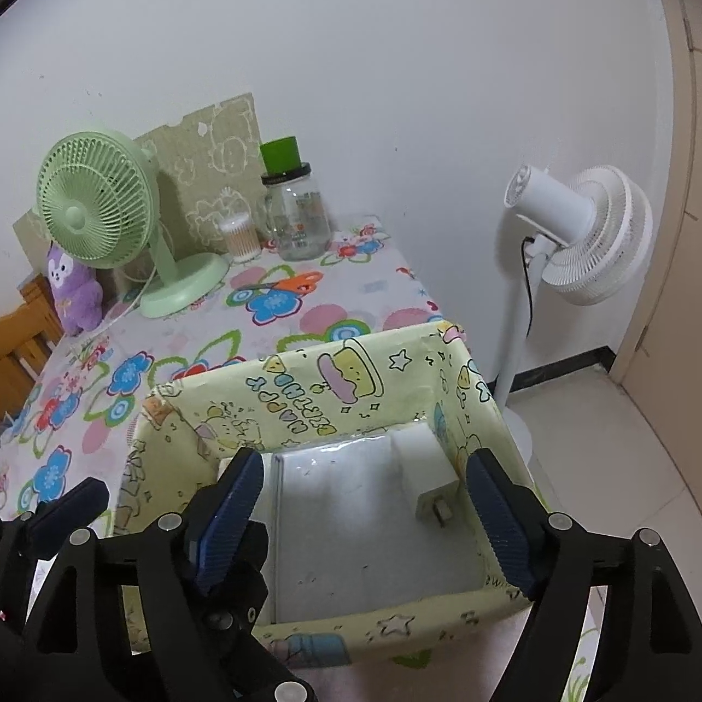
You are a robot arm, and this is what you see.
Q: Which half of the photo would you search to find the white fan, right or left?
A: Right
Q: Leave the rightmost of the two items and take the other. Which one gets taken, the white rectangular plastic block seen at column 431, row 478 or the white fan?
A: The white rectangular plastic block
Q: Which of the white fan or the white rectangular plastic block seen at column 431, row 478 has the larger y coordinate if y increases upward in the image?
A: The white fan
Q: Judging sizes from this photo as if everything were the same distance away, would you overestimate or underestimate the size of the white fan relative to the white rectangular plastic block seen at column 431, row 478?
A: Underestimate
